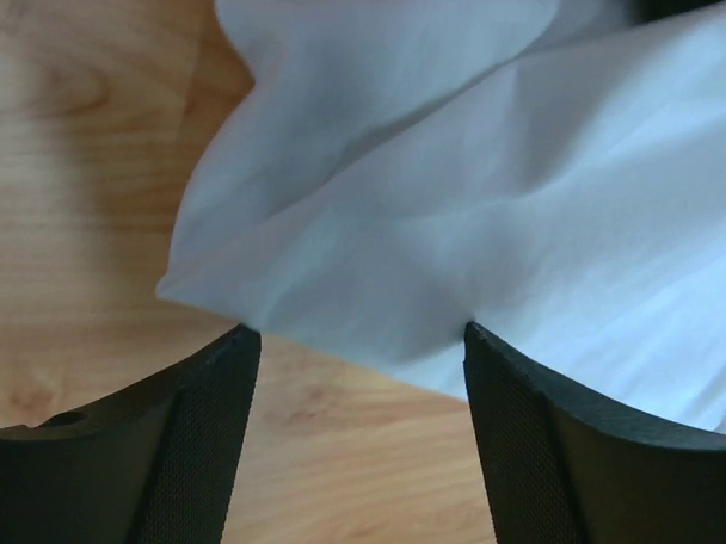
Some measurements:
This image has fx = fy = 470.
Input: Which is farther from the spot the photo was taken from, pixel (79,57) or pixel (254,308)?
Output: Pixel (254,308) is the more distant one.
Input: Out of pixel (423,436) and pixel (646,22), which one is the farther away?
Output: My answer is pixel (423,436).
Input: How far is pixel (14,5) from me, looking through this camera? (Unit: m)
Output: Roughly 0.093m.
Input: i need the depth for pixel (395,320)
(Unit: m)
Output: 0.150m from the camera.
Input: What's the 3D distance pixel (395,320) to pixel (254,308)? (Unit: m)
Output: About 0.045m.
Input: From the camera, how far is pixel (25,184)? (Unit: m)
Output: The depth is 0.109m.
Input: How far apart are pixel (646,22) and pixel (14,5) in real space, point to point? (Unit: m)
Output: Somewhere around 0.154m.
